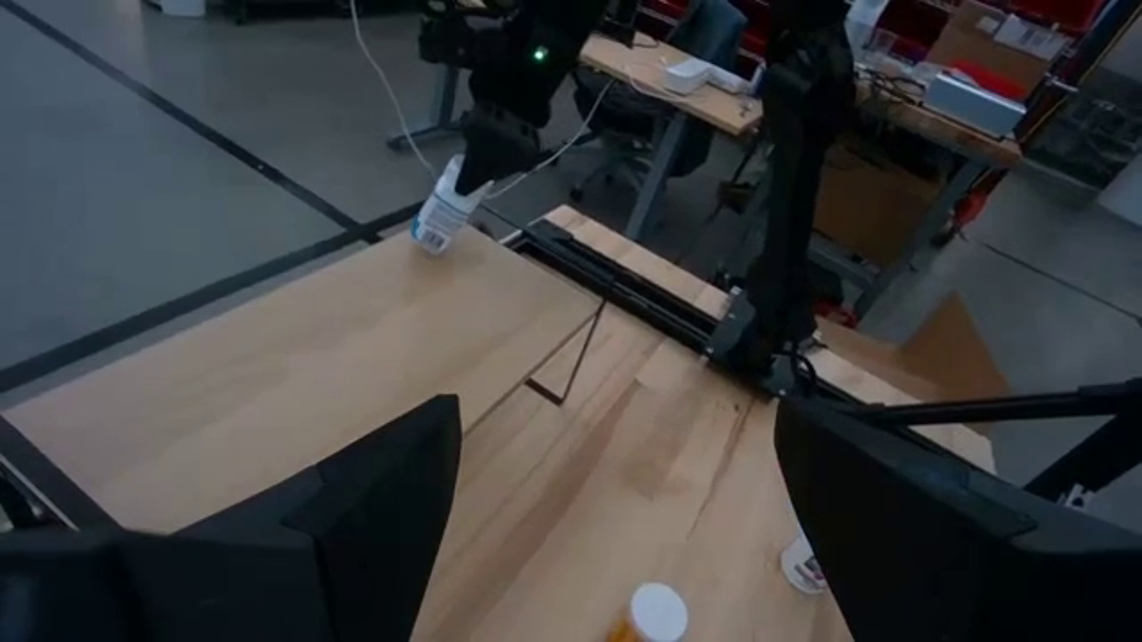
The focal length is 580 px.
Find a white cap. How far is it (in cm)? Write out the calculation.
Pixel: (661, 616)
Edge pixels: (630, 612), (686, 612)
Apparent size = 686 - 630 = 56 px
Real size ≈ 4.4 cm
Depth = focal length × real size / apparent size = 580 × 4.4 / 56 = 45.6 cm
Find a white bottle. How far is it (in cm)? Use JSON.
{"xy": [446, 211], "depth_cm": 50.1}
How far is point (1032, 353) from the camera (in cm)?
304.3
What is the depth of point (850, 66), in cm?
50.3
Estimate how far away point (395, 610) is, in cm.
7.7
